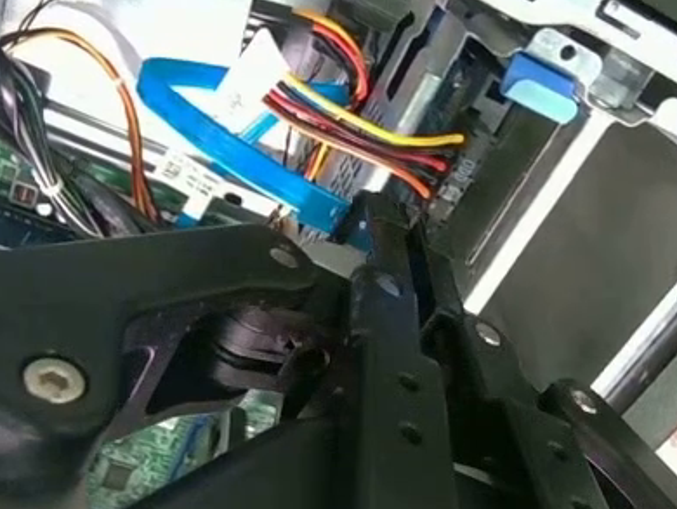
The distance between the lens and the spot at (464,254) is 17.9 centimeters.
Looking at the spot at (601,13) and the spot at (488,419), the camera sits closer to the spot at (488,419).
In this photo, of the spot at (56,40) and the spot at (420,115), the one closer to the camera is the spot at (420,115).
